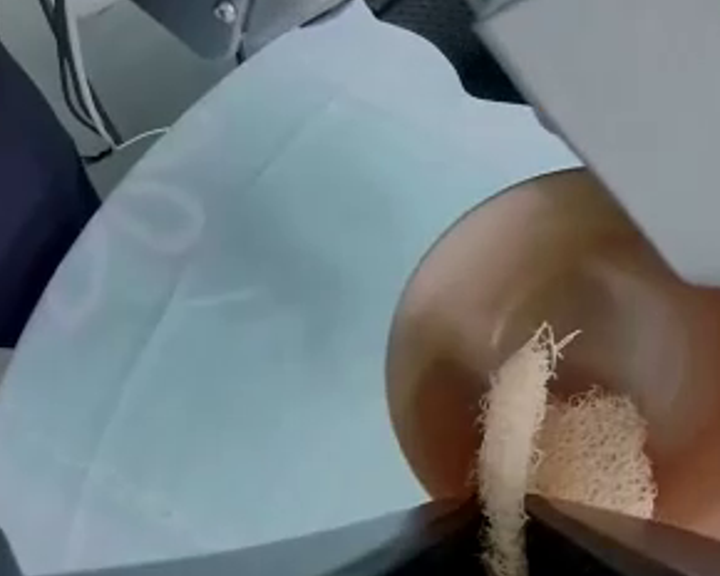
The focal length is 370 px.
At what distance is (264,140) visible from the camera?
0.247 metres

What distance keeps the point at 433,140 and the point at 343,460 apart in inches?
8.42

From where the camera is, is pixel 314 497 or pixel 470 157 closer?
pixel 314 497

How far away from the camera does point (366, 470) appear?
180 mm

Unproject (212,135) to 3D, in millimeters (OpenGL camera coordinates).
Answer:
(-99, 96, -246)

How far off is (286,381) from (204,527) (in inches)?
3.25

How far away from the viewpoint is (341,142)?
0.822 feet

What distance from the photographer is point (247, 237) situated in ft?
0.729

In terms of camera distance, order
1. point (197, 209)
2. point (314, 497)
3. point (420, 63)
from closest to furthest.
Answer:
point (314, 497), point (197, 209), point (420, 63)

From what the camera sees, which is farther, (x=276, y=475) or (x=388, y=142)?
(x=388, y=142)

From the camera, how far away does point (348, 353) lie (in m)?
0.201

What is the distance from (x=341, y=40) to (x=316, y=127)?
9.9 centimetres

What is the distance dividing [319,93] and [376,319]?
171 mm

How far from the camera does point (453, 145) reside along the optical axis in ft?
0.846

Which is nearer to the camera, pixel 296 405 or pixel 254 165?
pixel 296 405

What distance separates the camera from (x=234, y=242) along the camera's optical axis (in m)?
0.221

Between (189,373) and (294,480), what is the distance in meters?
0.074

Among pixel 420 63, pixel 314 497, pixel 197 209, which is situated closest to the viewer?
pixel 314 497

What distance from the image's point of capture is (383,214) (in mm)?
233

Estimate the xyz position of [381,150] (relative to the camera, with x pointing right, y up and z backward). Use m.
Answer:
(0.011, 0.092, -0.251)

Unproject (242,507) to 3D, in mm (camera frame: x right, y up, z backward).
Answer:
(-63, -103, -173)

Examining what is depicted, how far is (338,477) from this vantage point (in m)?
0.179

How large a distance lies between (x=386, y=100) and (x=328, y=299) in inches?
6.21
